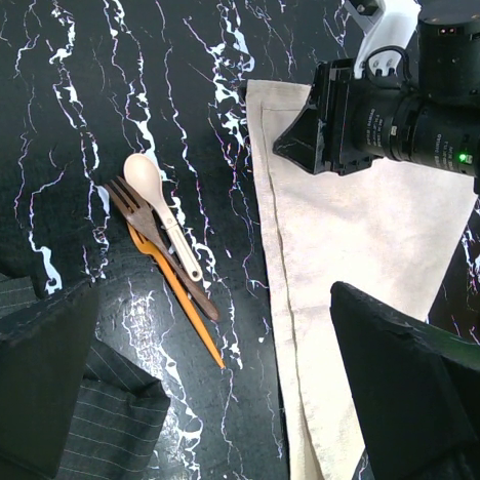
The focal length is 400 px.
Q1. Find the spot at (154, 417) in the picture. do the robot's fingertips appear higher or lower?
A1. The robot's fingertips are higher in the picture.

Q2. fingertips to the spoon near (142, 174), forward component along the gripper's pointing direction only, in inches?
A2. About 8 inches.

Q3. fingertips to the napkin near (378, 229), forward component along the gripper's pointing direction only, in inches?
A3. About 10 inches.

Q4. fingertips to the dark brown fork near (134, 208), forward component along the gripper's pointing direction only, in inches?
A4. About 7 inches.

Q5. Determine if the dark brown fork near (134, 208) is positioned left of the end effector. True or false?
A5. True.

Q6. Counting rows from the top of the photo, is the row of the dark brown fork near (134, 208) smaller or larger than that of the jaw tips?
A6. The row number is smaller for the dark brown fork near (134, 208).

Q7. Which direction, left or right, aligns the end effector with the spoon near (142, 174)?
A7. left

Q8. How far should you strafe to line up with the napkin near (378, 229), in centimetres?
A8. From here, 20 centimetres right.

